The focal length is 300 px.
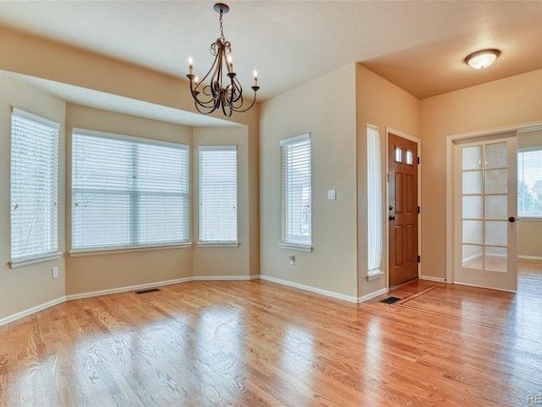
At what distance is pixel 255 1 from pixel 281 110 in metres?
2.14

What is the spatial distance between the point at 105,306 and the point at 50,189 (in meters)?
1.56

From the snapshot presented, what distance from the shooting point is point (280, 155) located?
15.3 ft

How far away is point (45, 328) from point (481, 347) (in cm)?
399

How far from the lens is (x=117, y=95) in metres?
3.70

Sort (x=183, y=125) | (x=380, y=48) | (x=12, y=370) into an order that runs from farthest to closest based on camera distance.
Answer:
(x=183, y=125), (x=380, y=48), (x=12, y=370)

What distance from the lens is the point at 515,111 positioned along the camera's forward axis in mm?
3843

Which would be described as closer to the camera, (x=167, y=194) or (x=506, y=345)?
(x=506, y=345)

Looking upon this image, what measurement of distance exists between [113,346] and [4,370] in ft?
2.26

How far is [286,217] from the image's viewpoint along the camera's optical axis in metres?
4.61

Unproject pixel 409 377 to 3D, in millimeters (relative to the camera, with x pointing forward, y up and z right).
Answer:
(1990, -1182, 939)

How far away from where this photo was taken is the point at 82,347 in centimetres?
259

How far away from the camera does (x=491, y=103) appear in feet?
13.2

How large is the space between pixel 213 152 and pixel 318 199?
2.00 metres

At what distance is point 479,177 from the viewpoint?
421 centimetres

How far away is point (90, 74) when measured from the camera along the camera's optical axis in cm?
351

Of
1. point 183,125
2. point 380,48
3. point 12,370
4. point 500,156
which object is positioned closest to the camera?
point 12,370

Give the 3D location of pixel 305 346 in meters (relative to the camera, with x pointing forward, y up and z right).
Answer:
(2.49, -1.20, 0.29)

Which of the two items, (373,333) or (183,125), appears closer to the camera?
(373,333)

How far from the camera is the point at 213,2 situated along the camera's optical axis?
2.55m

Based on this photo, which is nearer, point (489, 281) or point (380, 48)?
point (380, 48)

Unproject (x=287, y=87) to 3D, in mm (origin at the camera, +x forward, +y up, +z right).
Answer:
(4376, 1703, 244)

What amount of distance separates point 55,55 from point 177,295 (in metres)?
3.12
